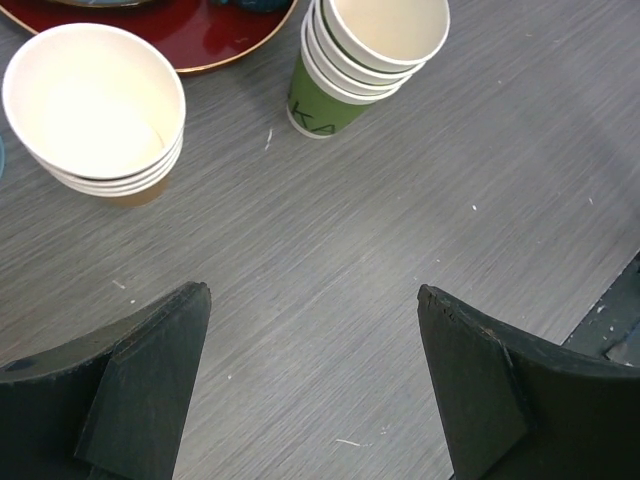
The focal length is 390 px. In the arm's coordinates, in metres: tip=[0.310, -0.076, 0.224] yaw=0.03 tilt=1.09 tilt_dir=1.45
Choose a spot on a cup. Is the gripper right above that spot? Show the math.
Cup: pixel (390, 37)
Going straight down, the gripper lands at: (246, 306)
Offset right in the image ~ 0.079 m
Offset up in the image ~ 0.186 m
Image right, in the arm's axes = (cos(yaw), sin(yaw)) = (cos(0.03), sin(0.03)) = (1.000, 0.030)
Image up, in the arm's axes = (-sin(yaw), cos(yaw)) = (-0.030, 1.000)
Move = offset right * image right + offset up * image up = 0.079 * (1.000, 0.030) + 0.186 * (-0.030, 1.000) = (0.073, 0.188) m
New position = tip + move = (0.310, -0.076) + (0.073, 0.188) = (0.383, 0.112) m
Distance to move = sqrt(0.073**2 + 0.188**2) = 0.202 m
Lined up (within 0.02 m)? 0.202 >= 0.02, so no
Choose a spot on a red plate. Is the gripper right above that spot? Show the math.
Red plate: pixel (201, 35)
Going straight down, the gripper lands at: (246, 306)
Offset right in the image ~ -0.053 m
Offset up in the image ~ 0.253 m
Image right, in the arm's axes = (cos(yaw), sin(yaw)) = (cos(0.03), sin(0.03)) = (1.000, 0.030)
Image up, in the arm's axes = (-sin(yaw), cos(yaw)) = (-0.030, 1.000)
Move = offset right * image right + offset up * image up = -0.053 * (1.000, 0.030) + 0.253 * (-0.030, 1.000) = (-0.061, 0.251) m
New position = tip + move = (0.310, -0.076) + (-0.061, 0.251) = (0.249, 0.175) m
Distance to move = sqrt((-0.061)**2 + 0.251**2) = 0.258 m
Lined up (within 0.02 m)? 0.258 >= 0.02, so no
